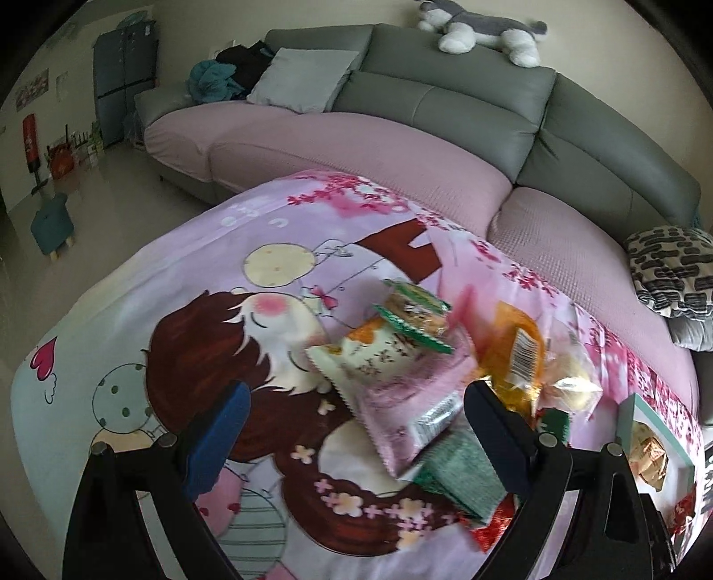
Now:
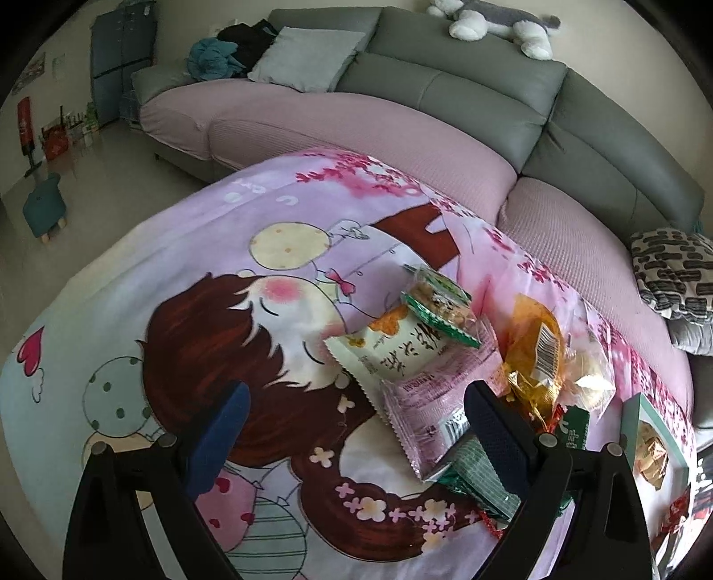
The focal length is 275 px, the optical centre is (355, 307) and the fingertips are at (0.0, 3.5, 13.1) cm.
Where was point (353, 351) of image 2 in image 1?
[332, 359]
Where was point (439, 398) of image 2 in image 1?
[408, 399]
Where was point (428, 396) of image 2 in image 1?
[397, 398]
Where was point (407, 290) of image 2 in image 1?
[381, 302]
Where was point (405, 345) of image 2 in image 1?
[381, 352]
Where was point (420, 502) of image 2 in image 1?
[396, 500]
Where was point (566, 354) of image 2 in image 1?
[546, 358]
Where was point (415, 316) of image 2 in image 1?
[390, 326]
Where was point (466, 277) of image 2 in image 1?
[447, 288]
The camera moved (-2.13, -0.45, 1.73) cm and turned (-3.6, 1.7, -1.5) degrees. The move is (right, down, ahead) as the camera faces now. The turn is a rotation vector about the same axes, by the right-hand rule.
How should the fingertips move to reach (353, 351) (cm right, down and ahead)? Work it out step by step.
Match in image 1: (332, 359)
Lens distortion: small
Corrected for the turn = (332, 359) rotated by (3.6, -1.7, 1.5) degrees = (323, 341)
Parallax in x = 323 − 353 = -30 px
Pixels from centre = 323 − 355 = -32 px
Depth = (focal length × move right − pixels from centre × move ahead) / parallax = (275 × (-2.13) − (-32) × 1.73) / (-30) = (-585.75 − (-55.36)) / (-30) = -530.39 / (-30) = 17.7 cm
Right of the camera = (x − centre x) × depth / focal length = (353 − 355) × 17.7 / 275 = -0.1 cm
Down from the camera = (y − centre y) × depth / focal length = (351 − 307) × 17.7 / 275 = 2.8 cm
Offset = (right, down, depth) − fingertips = (-0.1, 2.8, 17.7) − (0.0, 3.5, 13.1) = (-0.1, -0.7, 4.6) cm
Is that point where the fingertips would close? no
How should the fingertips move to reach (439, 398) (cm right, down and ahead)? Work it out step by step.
Match in image 1: (408, 399)
Lens distortion: too large to triangulate
Depth ≈ 14.1 cm
Right of the camera ≈ 4.7 cm
Down from the camera ≈ 5.0 cm
Offset = (right, down, depth) − fingertips = (4.7, 5.0, 14.1) − (0.0, 3.5, 13.1) = (4.7, 1.5, 1.0) cm
Is that point where the fingertips would close? maybe
